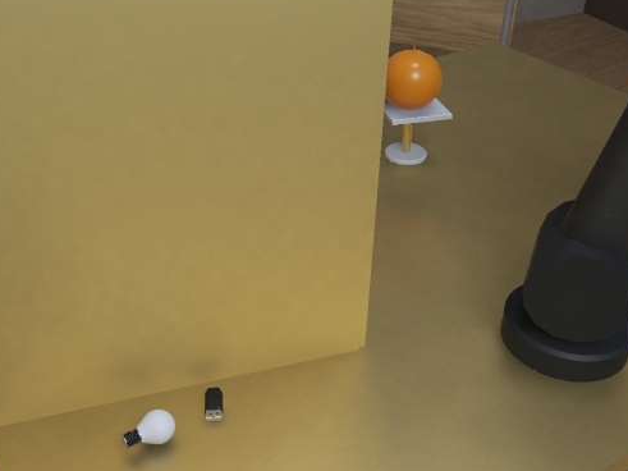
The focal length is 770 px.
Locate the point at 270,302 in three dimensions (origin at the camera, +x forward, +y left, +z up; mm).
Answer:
(708, 40, -62)

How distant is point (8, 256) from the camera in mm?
597

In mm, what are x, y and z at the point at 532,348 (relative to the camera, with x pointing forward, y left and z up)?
(746, -212, -110)

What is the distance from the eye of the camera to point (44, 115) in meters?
0.55

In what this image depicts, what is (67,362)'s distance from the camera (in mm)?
670

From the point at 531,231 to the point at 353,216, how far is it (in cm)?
37.1

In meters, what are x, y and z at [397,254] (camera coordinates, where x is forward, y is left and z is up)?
(0.921, -0.099, -0.022)

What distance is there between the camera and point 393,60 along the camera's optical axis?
1.03m

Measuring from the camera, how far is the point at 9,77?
525mm

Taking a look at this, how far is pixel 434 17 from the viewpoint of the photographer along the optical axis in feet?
8.00

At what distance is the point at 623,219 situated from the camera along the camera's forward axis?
0.67 meters

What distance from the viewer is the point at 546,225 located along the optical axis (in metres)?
0.76

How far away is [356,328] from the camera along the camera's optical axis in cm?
76.2
